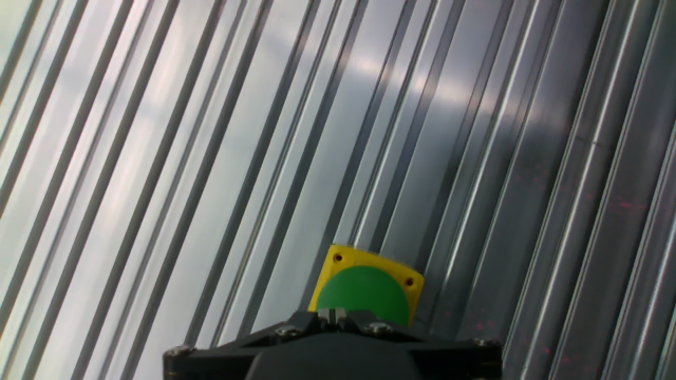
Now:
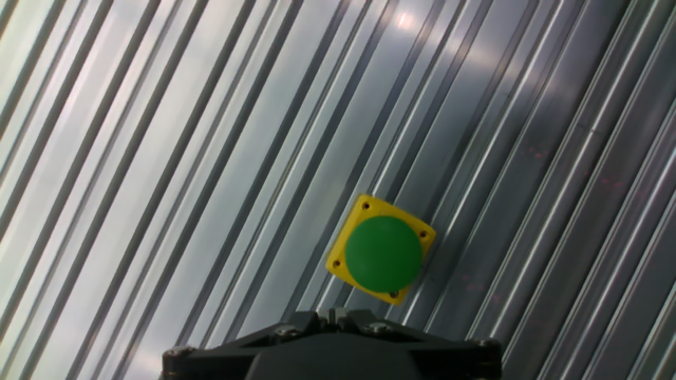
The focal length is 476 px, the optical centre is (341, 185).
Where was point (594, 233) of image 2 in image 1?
[619, 260]
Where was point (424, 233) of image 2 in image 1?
[410, 281]
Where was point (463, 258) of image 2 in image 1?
[469, 307]
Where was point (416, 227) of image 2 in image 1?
[400, 275]
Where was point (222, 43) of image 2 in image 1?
[175, 101]
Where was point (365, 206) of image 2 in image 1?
[337, 258]
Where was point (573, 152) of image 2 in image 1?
[576, 169]
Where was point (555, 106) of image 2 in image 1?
[546, 121]
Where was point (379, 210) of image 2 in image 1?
[354, 261]
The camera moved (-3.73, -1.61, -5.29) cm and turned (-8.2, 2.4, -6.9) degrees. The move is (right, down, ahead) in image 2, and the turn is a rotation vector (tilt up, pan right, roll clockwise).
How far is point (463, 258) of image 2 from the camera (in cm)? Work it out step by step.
In image 1: (469, 307)
Lens distortion: small
Corrected for the turn = (469, 307) rotated by (8.2, -2.4, 6.9) degrees = (434, 248)
Disparity in x = 434 − 463 = -29 px
Pixels from centre = 434 − 341 = 93 px
Depth = (focal length × move right − pixels from centre × move ahead) ÷ disparity = (476 × (-3.73) − 93 × (-5.29)) ÷ (-29) = (-1775.48 − (-491.97)) ÷ (-29) = -1283.51 ÷ (-29) = 44.3 cm
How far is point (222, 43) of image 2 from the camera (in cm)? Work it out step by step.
In image 1: (175, 101)
Lens distortion: small
Corrected for the turn = (175, 101) rotated by (8.2, -2.4, 6.9) degrees = (161, 5)
Disparity in x = 161 − 222 = -61 px
Pixels from centre = 161 − 341 = -180 px
Depth = (focal length × move right − pixels from centre × move ahead) ÷ disparity = (476 × (-3.73) − (-180) × (-5.29)) ÷ (-61) = (-1775.48 − 952.2) ÷ (-61) = -2727.68 ÷ (-61) = 44.7 cm
